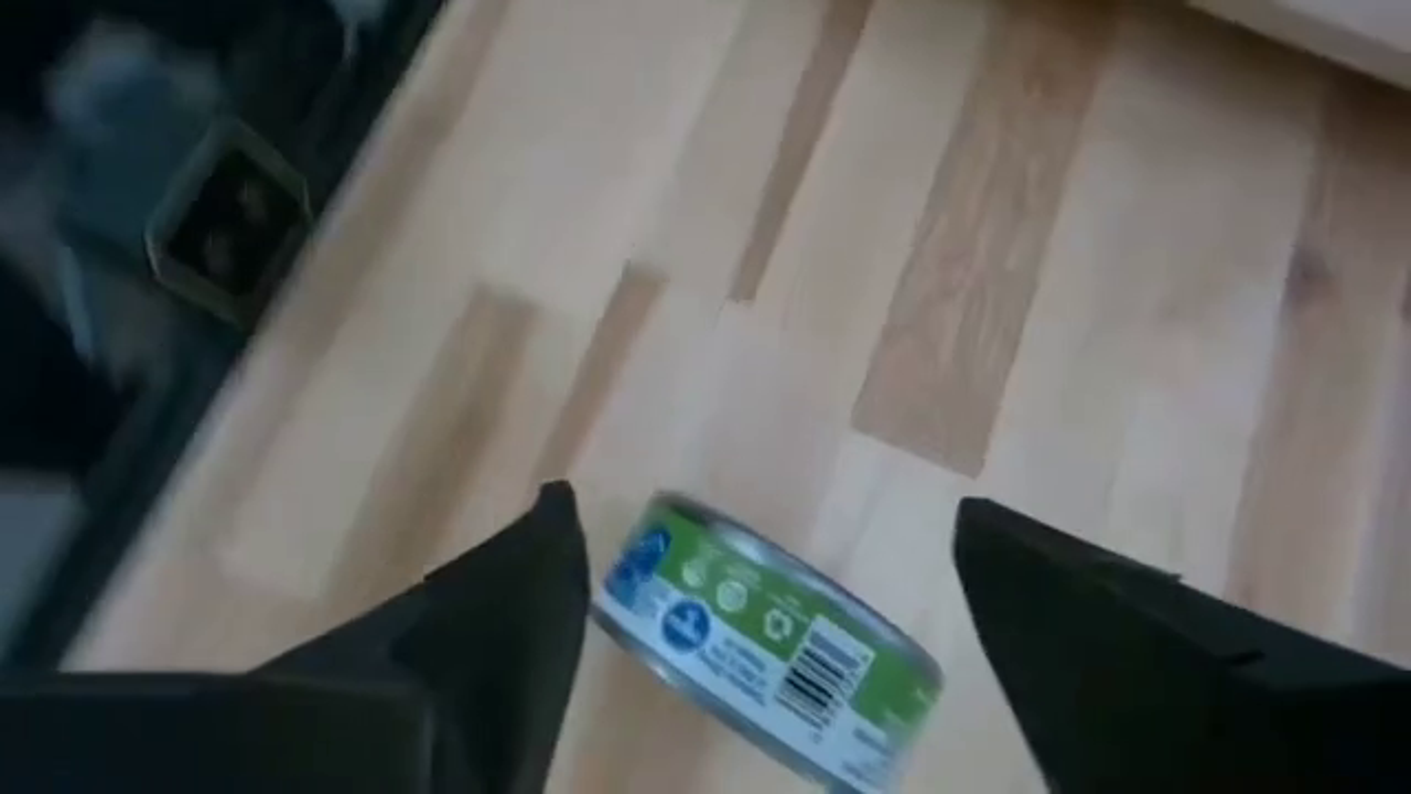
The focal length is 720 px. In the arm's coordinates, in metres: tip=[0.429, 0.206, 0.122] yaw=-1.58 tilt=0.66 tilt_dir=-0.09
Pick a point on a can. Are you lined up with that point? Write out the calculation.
Can: pixel (752, 631)
Going straight down, the gripper lands at: (764, 545)
Error right in the picture ≈ -0.003 m
Error up in the picture ≈ -0.016 m
Picture right, in the arm's axes = (cos(yaw), sin(yaw)) = (cos(-1.58), sin(-1.58)) = (-0.009, -1.000)
Picture up, in the arm's axes = (-sin(yaw), cos(yaw)) = (1.000, -0.009)
Move = error right × picture right + error up × picture up = -0.003 × (-0.009, -1.000) + (-0.016) × (1.000, -0.009) = (-0.016, 0.003) m
New position = tip + move = (0.429, 0.206) + (-0.016, 0.003) = (0.413, 0.209) m
Length of the move = √((-0.016)² + 0.003²) = 0.016 m
Lined up (within 0.02 m)? 0.016 < 0.02, so yes
